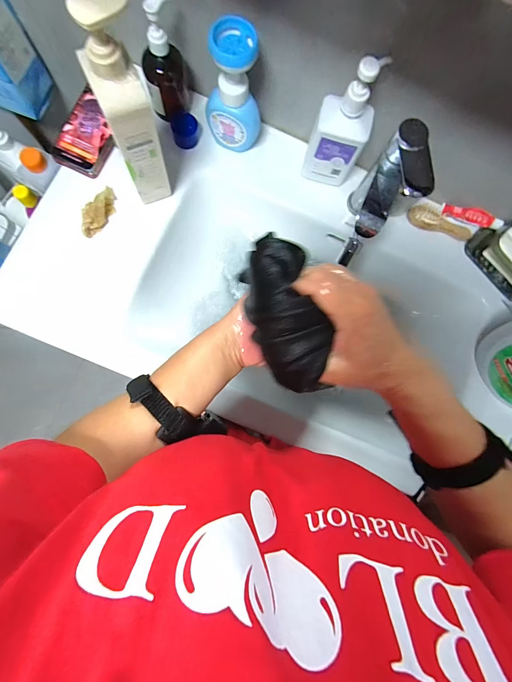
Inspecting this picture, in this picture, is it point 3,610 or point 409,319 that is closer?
point 3,610

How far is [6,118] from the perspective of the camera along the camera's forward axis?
738 millimetres

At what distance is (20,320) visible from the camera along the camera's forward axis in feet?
1.596

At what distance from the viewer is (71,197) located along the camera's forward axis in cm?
52.3

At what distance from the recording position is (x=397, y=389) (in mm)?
254

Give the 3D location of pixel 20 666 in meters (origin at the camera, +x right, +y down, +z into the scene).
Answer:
(-0.091, 0.126, 0.121)

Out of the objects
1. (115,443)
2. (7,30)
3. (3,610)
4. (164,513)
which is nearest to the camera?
(3,610)

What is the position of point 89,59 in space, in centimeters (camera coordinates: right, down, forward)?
(-17.8, -30.0, 33.2)

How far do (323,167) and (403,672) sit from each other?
0.592 metres

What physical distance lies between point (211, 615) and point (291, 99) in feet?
2.134

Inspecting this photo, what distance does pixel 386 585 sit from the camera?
168mm

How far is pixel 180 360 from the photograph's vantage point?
1.068ft

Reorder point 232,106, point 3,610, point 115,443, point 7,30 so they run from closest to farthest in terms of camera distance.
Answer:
point 3,610
point 115,443
point 232,106
point 7,30

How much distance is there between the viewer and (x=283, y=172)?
0.578m

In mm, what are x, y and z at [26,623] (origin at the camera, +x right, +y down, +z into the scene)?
(-98, 121, 133)

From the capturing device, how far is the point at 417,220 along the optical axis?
568 mm

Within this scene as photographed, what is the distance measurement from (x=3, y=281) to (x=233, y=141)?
1.450 feet

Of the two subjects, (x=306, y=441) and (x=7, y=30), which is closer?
(x=306, y=441)

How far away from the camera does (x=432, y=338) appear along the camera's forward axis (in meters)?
0.618

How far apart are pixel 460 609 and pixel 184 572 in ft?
0.490

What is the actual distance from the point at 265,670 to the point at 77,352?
476mm

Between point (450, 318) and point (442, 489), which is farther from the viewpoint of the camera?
point (450, 318)

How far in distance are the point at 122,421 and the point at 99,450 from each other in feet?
0.100
